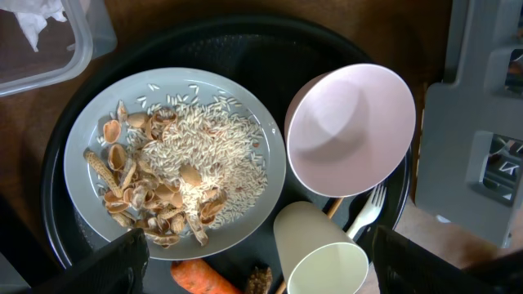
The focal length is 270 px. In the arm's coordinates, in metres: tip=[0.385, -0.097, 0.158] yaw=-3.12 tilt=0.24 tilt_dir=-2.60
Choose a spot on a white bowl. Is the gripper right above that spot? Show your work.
White bowl: at (351, 118)
Going straight down, the gripper lands at: (225, 128)
Gap right in the image ≈ 0.129 m
Gap up in the image ≈ 0.002 m
Image right, in the arm's axes = (cos(yaw), sin(yaw)) = (cos(-3.12), sin(-3.12)) = (-1.000, -0.022)
Image up, in the arm's axes = (-sin(yaw), cos(yaw)) = (0.022, -1.000)
Move = gap right × image right + gap up × image up = 0.129 × (-1.000, -0.022) + 0.002 × (0.022, -1.000) = (-0.129, -0.005) m
Target = tip + move = (0.385, -0.097) + (-0.129, -0.005) = (0.256, -0.102) m
Distance to move = √((-0.129)² + (-0.005)²) = 0.129 m
Lined up (within 0.02 m)? 0.129 ≥ 0.02, so no
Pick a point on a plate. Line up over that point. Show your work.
Plate: at (172, 80)
Going straight down, the gripper lands at: (225, 128)
Gap right in the image ≈ -0.042 m
Gap up in the image ≈ 0.042 m
Image right, in the arm's axes = (cos(yaw), sin(yaw)) = (cos(-3.12), sin(-3.12)) = (-1.000, -0.022)
Image up, in the arm's axes = (-sin(yaw), cos(yaw)) = (0.022, -1.000)
Move = gap right × image right + gap up × image up = -0.042 × (-1.000, -0.022) + 0.042 × (0.022, -1.000) = (0.043, -0.041) m
Target = tip + move = (0.385, -0.097) + (0.043, -0.041) = (0.428, -0.138) m
Distance to move = √(0.043² + (-0.041)²) = 0.059 m
Lined up already (within 0.02 m)? 0.059 ≥ 0.02, so no
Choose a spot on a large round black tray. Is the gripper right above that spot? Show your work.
Large round black tray: at (270, 51)
Going straight down, the gripper lands at: (225, 128)
Gap right in the image ≈ 0.042 m
Gap up in the image ≈ 0.065 m
Image right, in the arm's axes = (cos(yaw), sin(yaw)) = (cos(-3.12), sin(-3.12)) = (-1.000, -0.022)
Image up, in the arm's axes = (-sin(yaw), cos(yaw)) = (0.022, -1.000)
Move = gap right × image right + gap up × image up = 0.042 × (-1.000, -0.022) + 0.065 × (0.022, -1.000) = (-0.041, -0.066) m
Target = tip + move = (0.385, -0.097) + (-0.041, -0.066) = (0.344, -0.163) m
Distance to move = √((-0.041)² + (-0.066)²) = 0.078 m
Lined up (within 0.02 m)? 0.078 ≥ 0.02, so no
